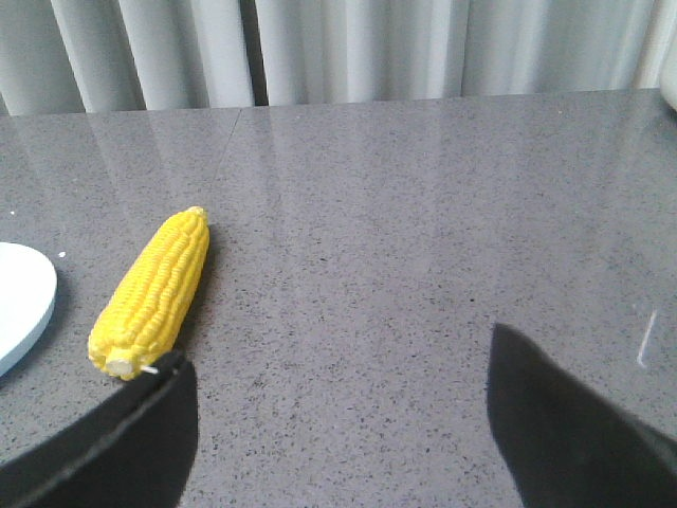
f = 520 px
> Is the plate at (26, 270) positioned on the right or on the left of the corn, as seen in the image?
left
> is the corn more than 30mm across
yes
